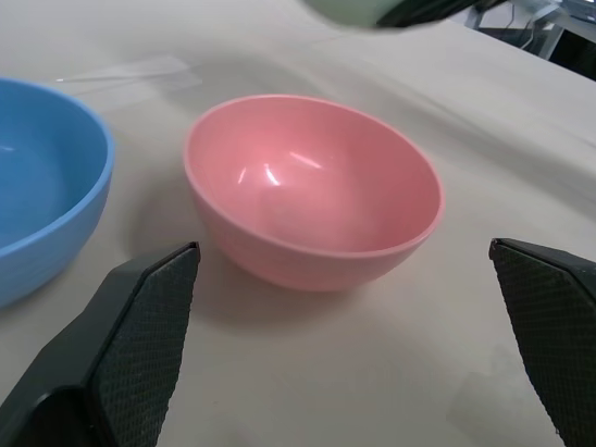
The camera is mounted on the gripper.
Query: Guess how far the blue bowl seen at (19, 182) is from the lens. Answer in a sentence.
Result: It's 23.1 cm away.
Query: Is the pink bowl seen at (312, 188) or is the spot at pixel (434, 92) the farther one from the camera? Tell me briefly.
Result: The spot at pixel (434, 92), I'd say.
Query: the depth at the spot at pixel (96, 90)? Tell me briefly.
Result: Around 33.7 cm.
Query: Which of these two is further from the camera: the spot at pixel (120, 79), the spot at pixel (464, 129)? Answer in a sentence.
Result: It would be the spot at pixel (464, 129).
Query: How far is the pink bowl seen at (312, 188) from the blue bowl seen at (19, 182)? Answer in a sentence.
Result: The distance is about 16.9 cm.
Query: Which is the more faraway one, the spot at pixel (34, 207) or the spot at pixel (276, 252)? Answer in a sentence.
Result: The spot at pixel (34, 207) is more distant.
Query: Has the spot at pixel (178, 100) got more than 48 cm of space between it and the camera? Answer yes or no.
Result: No.
